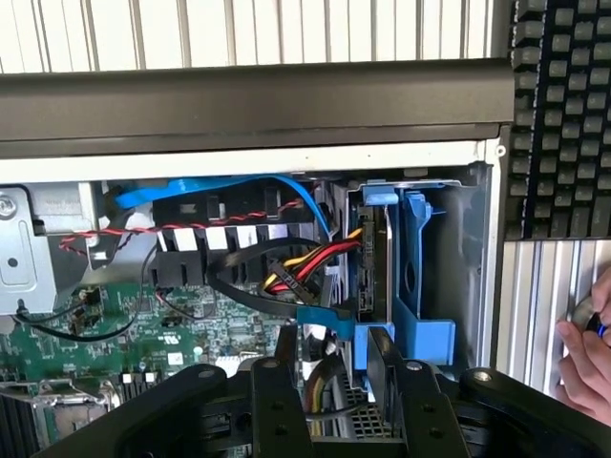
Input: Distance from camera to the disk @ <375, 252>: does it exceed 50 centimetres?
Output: No.
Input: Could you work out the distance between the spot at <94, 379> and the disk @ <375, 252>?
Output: 31.2 centimetres.
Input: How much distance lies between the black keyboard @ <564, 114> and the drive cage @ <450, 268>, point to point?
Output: 18.9 centimetres.
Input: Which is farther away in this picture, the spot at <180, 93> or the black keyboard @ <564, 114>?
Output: The black keyboard @ <564, 114>.
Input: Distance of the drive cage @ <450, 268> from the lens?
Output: 23.6 centimetres.
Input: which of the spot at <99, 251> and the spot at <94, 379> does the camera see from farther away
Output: The spot at <94, 379>.
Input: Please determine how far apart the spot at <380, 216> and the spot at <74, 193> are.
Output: 19.3 centimetres.
